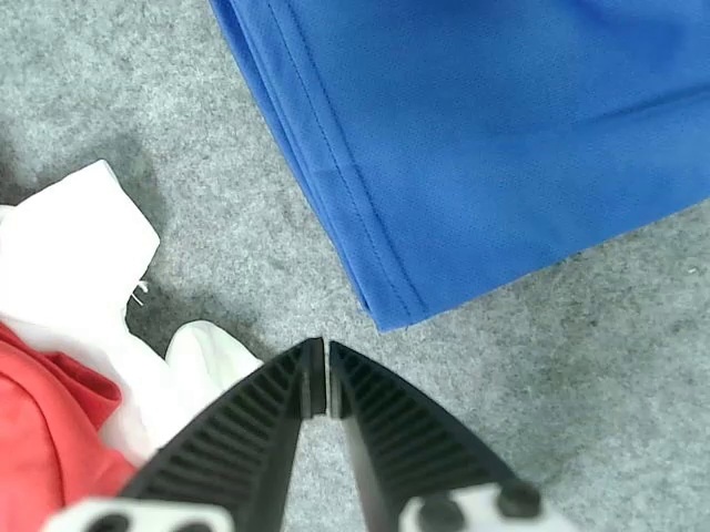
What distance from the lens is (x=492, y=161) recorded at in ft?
0.640

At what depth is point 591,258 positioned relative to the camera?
8.36 inches

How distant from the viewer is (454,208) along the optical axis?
19.6 centimetres

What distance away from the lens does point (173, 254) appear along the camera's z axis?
0.217 metres

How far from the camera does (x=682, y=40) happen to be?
0.184 m

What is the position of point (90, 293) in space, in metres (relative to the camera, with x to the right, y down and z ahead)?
(-0.099, 0.010, 0.190)

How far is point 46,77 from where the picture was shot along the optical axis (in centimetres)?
19.8

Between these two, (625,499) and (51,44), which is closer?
(51,44)

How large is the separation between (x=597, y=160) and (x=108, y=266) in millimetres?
193

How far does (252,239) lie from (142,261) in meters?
0.044

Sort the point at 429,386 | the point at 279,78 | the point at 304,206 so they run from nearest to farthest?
the point at 279,78 → the point at 304,206 → the point at 429,386

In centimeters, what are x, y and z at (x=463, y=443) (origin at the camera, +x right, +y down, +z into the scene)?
(2.0, 3.2, 9.0)

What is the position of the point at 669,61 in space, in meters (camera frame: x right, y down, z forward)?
(0.118, -0.077, 0.187)

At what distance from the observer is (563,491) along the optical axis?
245 millimetres

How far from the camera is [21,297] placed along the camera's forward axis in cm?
18.1

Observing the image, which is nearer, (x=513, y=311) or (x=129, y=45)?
(x=129, y=45)

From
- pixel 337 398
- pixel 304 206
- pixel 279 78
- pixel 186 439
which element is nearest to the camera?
pixel 186 439

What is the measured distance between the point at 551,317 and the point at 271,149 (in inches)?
5.53

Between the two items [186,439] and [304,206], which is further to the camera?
[304,206]

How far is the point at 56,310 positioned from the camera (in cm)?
18.5

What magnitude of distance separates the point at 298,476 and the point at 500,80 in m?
0.200

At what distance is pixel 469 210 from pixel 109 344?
0.148 m

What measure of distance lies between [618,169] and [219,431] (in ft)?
0.585
